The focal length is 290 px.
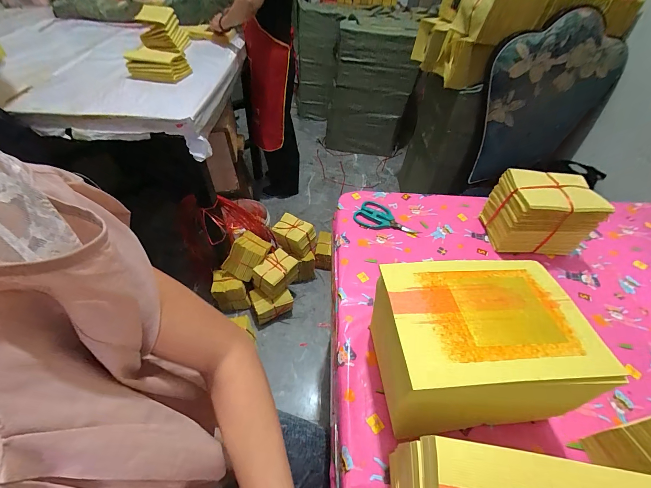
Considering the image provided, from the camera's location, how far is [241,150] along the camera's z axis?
140.8 centimetres

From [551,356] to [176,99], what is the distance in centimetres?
152.9

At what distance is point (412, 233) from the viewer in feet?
2.129

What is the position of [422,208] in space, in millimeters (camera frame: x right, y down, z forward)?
(233, -85, 709)

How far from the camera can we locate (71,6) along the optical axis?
1.439 meters

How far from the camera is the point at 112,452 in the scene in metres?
0.180

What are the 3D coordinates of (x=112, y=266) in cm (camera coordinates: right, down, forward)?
(-13.1, 1.4, 18.0)

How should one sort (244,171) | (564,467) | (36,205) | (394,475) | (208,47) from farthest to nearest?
(244,171), (208,47), (394,475), (564,467), (36,205)

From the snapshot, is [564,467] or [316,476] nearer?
[564,467]

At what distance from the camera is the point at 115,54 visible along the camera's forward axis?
1255 millimetres

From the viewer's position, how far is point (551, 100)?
3.370 feet

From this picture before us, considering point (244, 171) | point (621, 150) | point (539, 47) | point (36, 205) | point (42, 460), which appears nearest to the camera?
point (42, 460)

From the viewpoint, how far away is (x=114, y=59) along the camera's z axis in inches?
49.43

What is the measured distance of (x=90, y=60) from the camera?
4.109 feet

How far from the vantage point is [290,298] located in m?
1.289

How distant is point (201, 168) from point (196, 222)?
15.36 inches

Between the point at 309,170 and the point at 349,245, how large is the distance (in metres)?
1.479

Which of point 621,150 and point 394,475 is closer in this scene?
point 394,475

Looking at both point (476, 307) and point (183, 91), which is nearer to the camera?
point (476, 307)

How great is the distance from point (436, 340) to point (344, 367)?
186 millimetres

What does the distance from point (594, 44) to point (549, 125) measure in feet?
0.896

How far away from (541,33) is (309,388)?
142.5cm

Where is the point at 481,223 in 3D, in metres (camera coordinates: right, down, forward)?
(0.360, -0.048, 0.682)
